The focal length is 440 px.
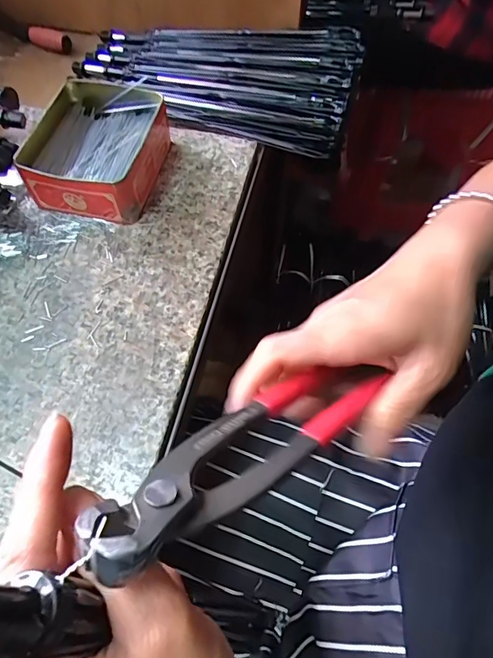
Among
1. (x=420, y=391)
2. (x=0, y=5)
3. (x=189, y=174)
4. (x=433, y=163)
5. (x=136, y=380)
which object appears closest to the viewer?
(x=420, y=391)

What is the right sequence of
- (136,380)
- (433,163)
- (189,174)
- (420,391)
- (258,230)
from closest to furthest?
(420,391) → (136,380) → (189,174) → (258,230) → (433,163)

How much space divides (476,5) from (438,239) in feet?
2.414

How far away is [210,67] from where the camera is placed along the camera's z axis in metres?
0.471

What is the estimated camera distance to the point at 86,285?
1.183 feet

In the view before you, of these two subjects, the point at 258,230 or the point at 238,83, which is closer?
the point at 238,83

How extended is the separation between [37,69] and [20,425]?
17.79 inches

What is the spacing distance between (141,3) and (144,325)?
0.420 meters

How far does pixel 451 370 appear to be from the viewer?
211mm

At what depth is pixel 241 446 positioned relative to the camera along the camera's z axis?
0.569 feet

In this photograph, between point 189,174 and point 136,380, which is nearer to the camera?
point 136,380

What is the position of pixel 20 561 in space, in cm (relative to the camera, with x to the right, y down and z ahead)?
(-6.5, 6.7, 12.8)

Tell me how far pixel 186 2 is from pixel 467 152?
1.006 meters

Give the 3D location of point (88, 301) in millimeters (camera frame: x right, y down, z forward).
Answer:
(-126, -22, 353)

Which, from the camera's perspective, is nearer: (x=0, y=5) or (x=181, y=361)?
(x=181, y=361)

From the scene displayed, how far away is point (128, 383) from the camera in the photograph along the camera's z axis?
32.1 centimetres

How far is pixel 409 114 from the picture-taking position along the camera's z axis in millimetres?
1027

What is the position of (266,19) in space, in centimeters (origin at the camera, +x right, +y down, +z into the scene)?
(2.4, -36.6, 52.3)

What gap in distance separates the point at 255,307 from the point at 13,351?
73.5 centimetres

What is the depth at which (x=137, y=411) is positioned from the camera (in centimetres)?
31.1

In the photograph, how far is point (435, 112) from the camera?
3.318 feet

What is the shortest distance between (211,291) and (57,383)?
13.4 centimetres

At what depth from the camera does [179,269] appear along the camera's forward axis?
36.8cm
